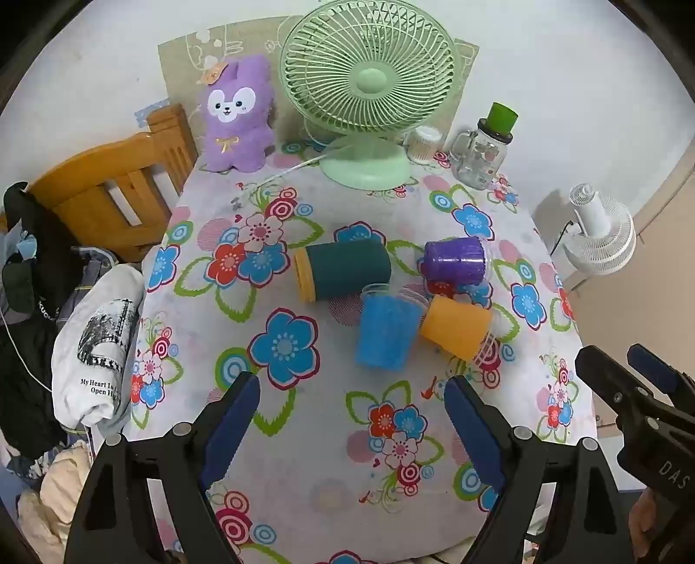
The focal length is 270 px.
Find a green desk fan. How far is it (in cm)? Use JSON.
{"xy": [339, 85], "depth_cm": 23.3}
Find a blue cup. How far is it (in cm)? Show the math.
Location: (389, 322)
Opposite edges: (385, 368), (396, 292)
Size in pixels = √((396 − 385)² + (368 − 292)²) = 77 px
Physical size ≈ 7.9 cm
Distance = focal length × physical size / size in pixels = 270 × 7.9 / 77 = 27.7 cm
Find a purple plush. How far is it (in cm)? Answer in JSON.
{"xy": [237, 102], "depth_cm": 32.5}
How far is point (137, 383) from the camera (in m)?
0.260
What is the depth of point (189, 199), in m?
0.400
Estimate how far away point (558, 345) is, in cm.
34.2
